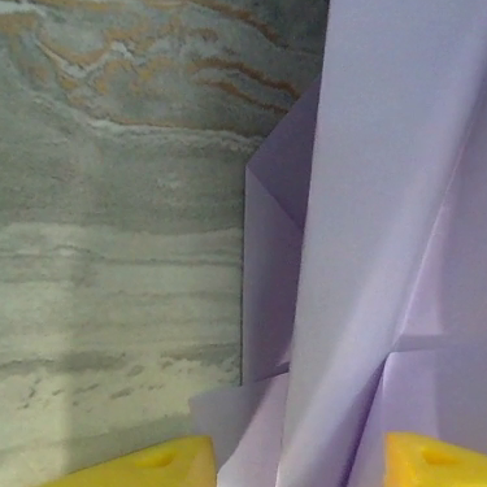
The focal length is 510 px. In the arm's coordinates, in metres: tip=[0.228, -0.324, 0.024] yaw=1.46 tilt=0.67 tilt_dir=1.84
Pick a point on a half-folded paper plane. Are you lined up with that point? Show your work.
Half-folded paper plane: at (449, 216)
Spot straight below the gripper: (294, 461)
Error right in the picture ≈ 0.032 m
Error up in the picture ≈ 0.043 m
Picture right, in the arm's axes = (cos(yaw), sin(yaw)) = (cos(1.46), sin(1.46)) = (0.111, 0.994)
Picture up, in the arm's axes = (-sin(yaw), cos(yaw)) = (-0.994, 0.111)
Move = error right × picture right + error up × picture up = 0.032 × (0.111, 0.994) + 0.043 × (-0.994, 0.111) = (-0.039, 0.037) m
Goal = tip + move = (0.228, -0.324) + (-0.039, 0.037) = (0.189, -0.287) m
Distance to move = √((-0.039)² + 0.037²) = 0.054 m
Lined up (within 0.02 m)? 0.054 ≥ 0.02, so no
